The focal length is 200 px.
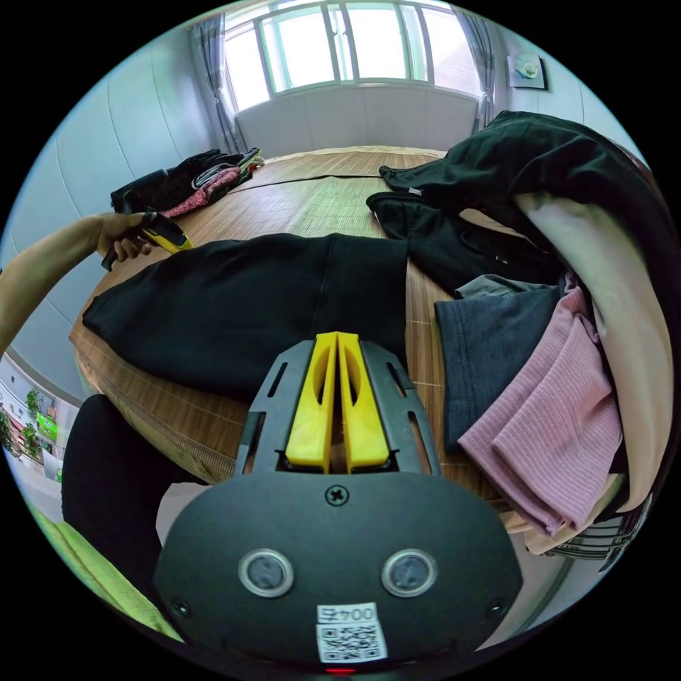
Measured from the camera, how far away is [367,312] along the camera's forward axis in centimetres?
17.0

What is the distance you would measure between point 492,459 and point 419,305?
166mm

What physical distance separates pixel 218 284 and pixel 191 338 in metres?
0.082

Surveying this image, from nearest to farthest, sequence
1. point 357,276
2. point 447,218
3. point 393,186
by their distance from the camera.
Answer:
point 357,276, point 447,218, point 393,186

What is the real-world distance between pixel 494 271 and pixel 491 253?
43mm

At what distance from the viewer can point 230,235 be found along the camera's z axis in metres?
0.350

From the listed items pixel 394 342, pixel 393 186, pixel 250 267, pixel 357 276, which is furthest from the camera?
pixel 393 186

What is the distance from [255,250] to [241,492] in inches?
10.57

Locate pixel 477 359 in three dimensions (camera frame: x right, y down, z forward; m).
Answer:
(0.118, 0.012, 0.148)

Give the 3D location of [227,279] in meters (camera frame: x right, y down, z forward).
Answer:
(-0.151, -0.087, 0.226)

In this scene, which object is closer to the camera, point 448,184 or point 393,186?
point 448,184

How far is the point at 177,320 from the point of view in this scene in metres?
0.204

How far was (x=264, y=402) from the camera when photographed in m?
0.076

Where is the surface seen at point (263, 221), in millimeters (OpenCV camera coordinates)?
(-169, -266, 358)

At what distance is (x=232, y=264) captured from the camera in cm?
23.5

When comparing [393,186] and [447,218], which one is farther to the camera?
[393,186]

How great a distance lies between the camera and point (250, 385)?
154mm

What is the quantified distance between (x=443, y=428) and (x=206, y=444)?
21.1 cm

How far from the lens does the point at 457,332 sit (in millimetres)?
167

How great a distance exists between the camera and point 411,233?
0.848ft

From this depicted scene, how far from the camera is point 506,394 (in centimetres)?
11.9

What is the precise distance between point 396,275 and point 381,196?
23.6 cm

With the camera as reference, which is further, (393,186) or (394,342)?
(393,186)
